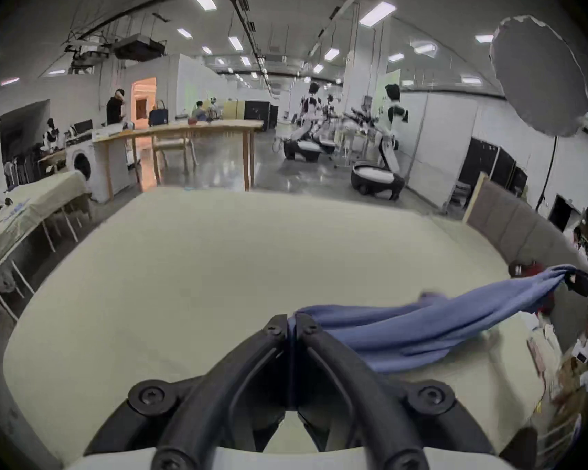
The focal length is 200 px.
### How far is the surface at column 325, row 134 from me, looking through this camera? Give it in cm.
434.1 centimeters

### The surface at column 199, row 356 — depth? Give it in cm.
28.2 centimeters

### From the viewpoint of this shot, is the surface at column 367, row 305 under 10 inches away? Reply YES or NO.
NO

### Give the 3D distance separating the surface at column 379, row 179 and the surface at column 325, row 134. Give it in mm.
2778 millimeters

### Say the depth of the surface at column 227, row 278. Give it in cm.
45.6 centimeters

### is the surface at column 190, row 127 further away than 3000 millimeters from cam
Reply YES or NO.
NO

